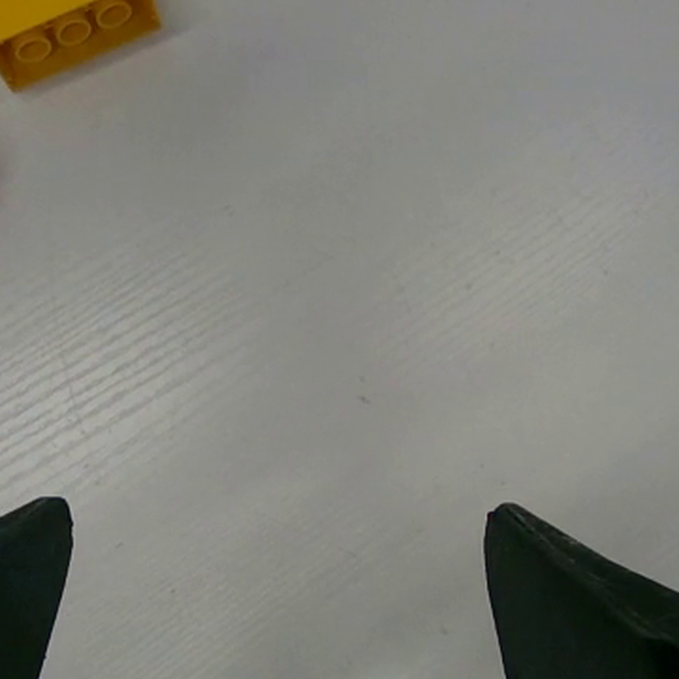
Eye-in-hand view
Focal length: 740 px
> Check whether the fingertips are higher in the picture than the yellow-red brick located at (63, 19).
No.
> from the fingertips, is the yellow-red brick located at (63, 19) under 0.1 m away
No.
